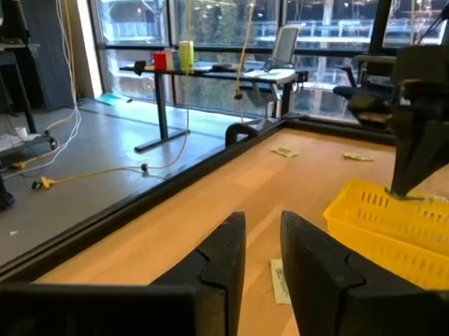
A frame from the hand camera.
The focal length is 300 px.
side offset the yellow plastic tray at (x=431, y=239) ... 0.229 m to the right.
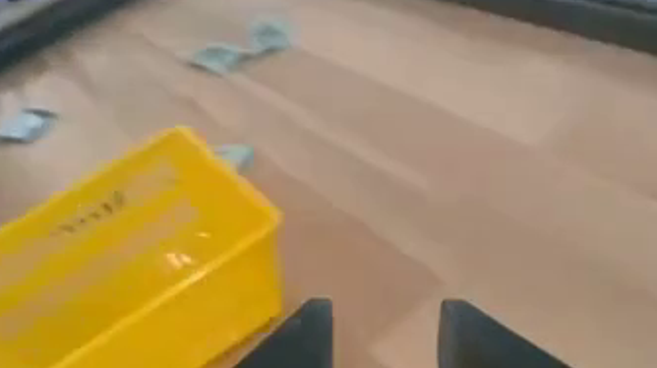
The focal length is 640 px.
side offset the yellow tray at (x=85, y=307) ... 0.138 m to the left.
